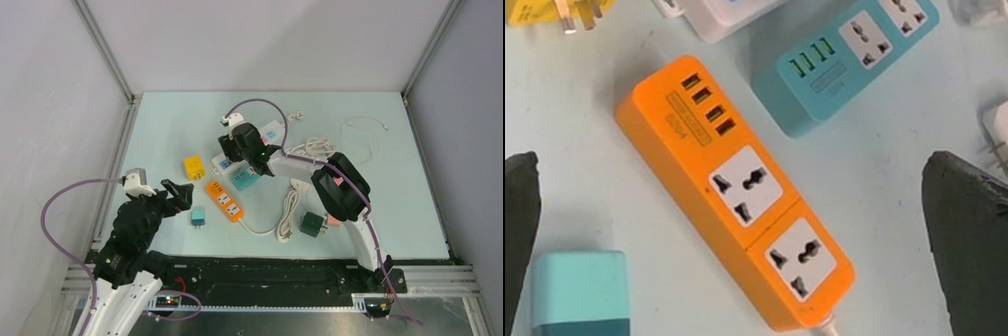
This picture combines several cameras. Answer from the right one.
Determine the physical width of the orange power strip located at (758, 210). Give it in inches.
2.2in.
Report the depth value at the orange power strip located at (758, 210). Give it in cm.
35.0cm.
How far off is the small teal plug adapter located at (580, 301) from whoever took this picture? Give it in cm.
29.4cm.
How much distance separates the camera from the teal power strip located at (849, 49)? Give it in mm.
425mm.
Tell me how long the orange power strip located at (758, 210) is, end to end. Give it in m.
0.158m.
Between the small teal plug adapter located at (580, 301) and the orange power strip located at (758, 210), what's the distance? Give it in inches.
4.1in.
